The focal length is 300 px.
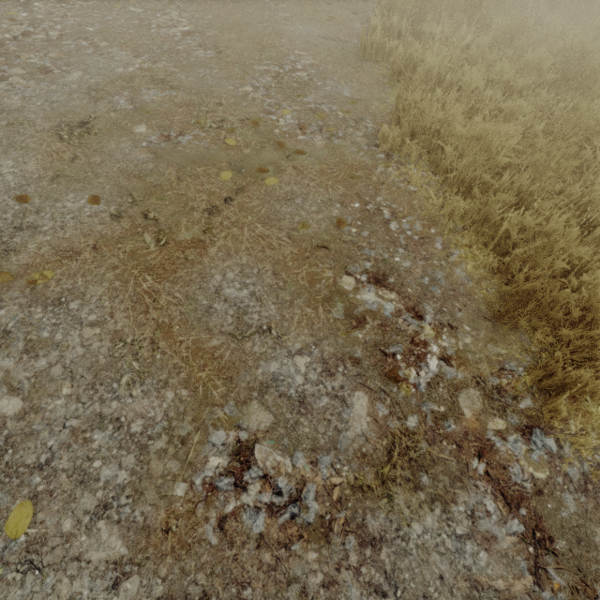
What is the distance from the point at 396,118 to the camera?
371 cm

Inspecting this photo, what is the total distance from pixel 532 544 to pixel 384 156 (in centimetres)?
349

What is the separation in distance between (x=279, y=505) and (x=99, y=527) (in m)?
0.88

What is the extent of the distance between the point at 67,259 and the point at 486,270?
11.2 feet

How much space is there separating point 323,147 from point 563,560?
12.4 ft

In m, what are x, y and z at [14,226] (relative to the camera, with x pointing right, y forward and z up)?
(-2.27, 2.38, 0.59)

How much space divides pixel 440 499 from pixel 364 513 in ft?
1.46

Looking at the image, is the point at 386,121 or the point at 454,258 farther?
the point at 386,121

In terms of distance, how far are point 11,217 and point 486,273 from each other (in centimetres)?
399

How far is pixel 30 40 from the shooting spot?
4.05 metres

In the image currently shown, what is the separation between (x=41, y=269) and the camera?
2201 millimetres

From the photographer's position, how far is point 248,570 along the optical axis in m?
1.44

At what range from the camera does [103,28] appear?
176 inches

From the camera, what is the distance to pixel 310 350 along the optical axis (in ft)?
6.82

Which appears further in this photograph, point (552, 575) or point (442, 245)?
point (442, 245)

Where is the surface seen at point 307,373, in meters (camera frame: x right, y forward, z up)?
(0.05, 1.99, -0.49)

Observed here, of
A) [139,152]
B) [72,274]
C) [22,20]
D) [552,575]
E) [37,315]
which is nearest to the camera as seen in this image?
[552,575]

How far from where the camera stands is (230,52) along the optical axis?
14.7 feet

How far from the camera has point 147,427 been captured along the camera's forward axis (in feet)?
5.65

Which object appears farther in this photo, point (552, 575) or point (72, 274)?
point (72, 274)

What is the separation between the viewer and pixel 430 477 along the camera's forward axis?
1.73 m

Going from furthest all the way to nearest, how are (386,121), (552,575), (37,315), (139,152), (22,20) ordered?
(22,20) → (386,121) → (139,152) → (37,315) → (552,575)

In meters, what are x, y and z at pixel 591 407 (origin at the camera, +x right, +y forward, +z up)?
(2.00, 2.06, -0.74)
